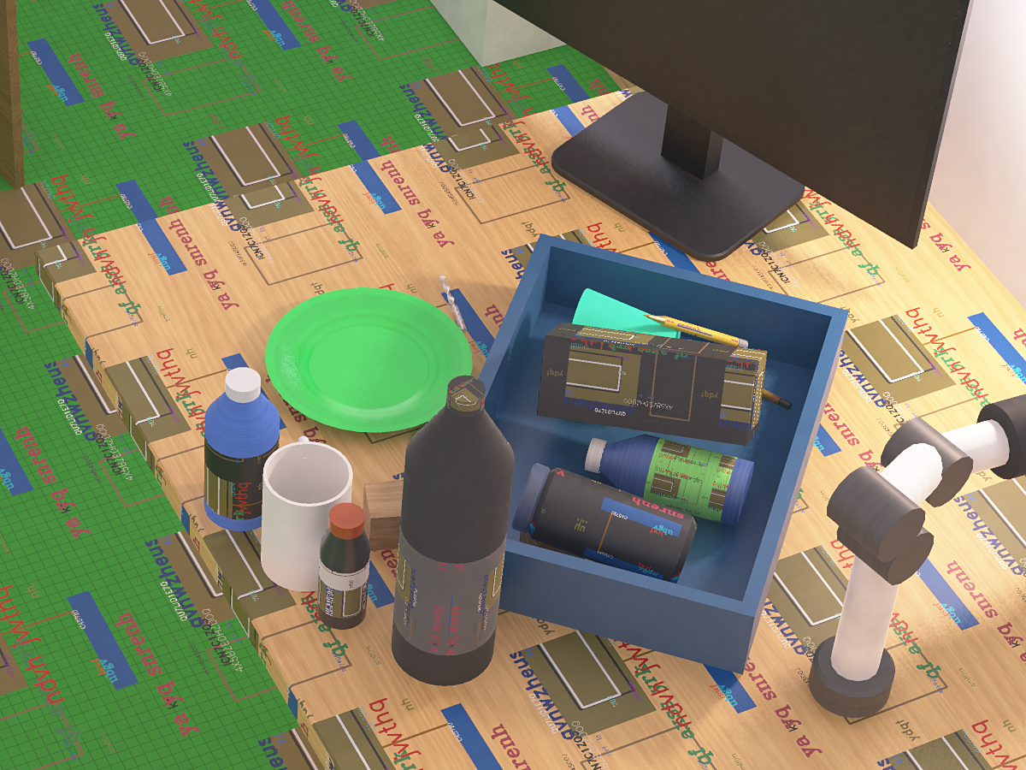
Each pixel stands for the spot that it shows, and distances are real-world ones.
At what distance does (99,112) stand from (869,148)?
148.8cm

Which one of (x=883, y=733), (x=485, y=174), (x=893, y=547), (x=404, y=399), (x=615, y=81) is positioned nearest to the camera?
(x=893, y=547)

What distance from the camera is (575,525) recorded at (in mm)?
2560

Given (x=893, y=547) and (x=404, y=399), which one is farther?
(x=404, y=399)

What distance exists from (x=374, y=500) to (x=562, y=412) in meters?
0.19

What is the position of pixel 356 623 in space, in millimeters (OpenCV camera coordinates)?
(-134, 204, 2570)

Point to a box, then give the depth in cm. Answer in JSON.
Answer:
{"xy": [651, 383], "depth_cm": 265.3}

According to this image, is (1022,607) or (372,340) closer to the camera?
(1022,607)

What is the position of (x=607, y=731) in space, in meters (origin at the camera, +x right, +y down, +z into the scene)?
(0.079, 0.290, 2.512)

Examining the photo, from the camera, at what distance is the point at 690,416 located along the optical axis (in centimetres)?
265.1

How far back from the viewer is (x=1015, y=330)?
9.526ft

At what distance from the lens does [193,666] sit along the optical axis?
3338mm

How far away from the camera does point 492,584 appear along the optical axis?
2.47 m

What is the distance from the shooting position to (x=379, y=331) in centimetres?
282.8

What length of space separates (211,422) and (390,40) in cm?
166.9

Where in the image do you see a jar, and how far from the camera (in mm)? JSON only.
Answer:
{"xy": [604, 524], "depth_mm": 2558}

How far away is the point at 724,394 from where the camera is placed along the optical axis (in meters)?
2.64

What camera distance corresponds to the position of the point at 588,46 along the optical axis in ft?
9.87

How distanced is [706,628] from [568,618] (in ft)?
0.41
